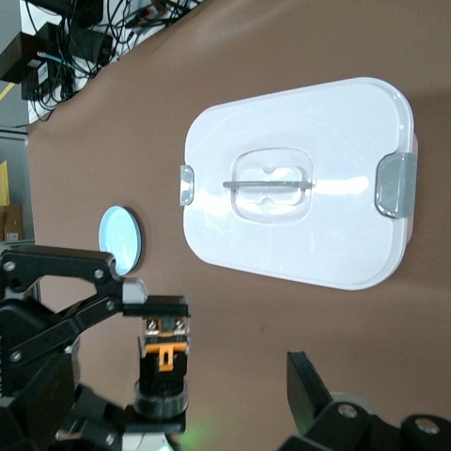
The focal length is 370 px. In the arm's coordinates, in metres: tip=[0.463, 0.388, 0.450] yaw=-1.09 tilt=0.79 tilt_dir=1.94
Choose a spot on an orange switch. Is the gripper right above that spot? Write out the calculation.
Orange switch: pixel (163, 355)
Going straight down, the gripper lands at: (432, 259)
Gap right in the picture: about -0.056 m
Gap up in the picture: about -0.024 m
Picture right, in the arm's axes = (cos(yaw), sin(yaw)) = (cos(-1.09), sin(-1.09)) = (0.462, -0.887)
Picture up, in the arm's axes = (-sin(yaw), cos(yaw)) = (0.887, 0.462)
Move = gap right * picture right + gap up * picture up = -0.056 * (0.462, -0.887) + (-0.024) * (0.887, 0.462) = (-0.047, 0.039) m
Target = tip + move = (0.463, 0.388) + (-0.047, 0.039) = (0.416, 0.427) m
Distance to move = sqrt((-0.047)^2 + 0.039^2) = 0.061 m
Lined up (within 0.02 m)? 0.061 >= 0.02, so no
